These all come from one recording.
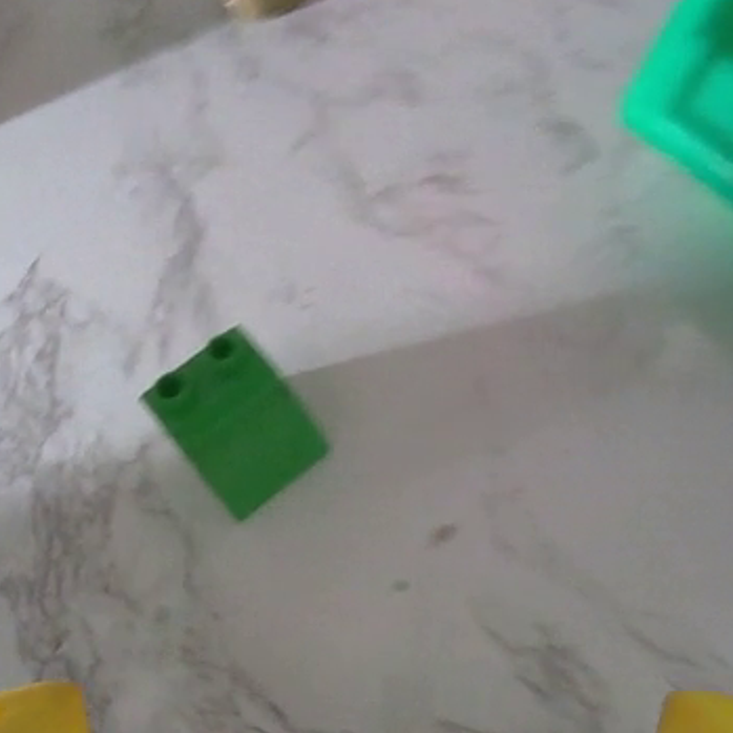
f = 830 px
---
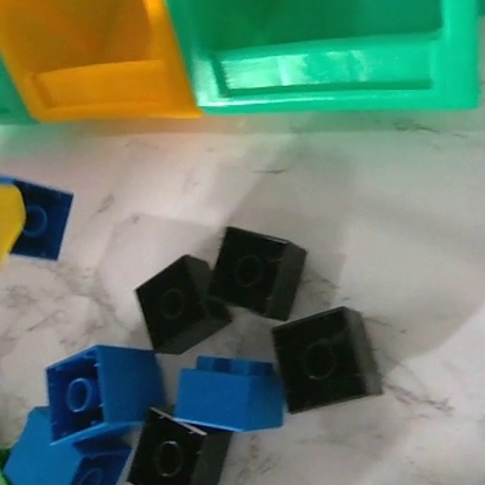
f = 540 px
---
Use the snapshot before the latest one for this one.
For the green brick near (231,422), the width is 3 centimeters.
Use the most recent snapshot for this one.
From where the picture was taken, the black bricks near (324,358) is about 19 centimeters away.
